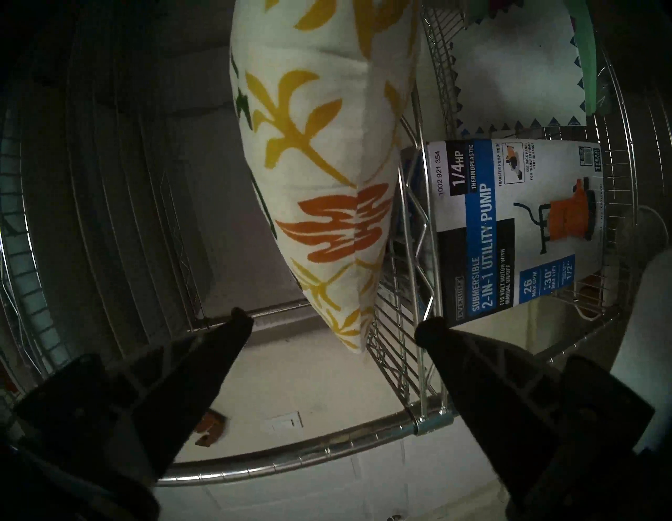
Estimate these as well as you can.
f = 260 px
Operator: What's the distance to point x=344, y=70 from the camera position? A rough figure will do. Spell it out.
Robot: Eighty-six millimetres
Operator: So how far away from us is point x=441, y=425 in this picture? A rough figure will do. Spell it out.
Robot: Two hundred thirty-eight millimetres
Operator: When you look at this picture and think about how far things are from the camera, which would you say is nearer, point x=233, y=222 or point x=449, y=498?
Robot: Point x=233, y=222
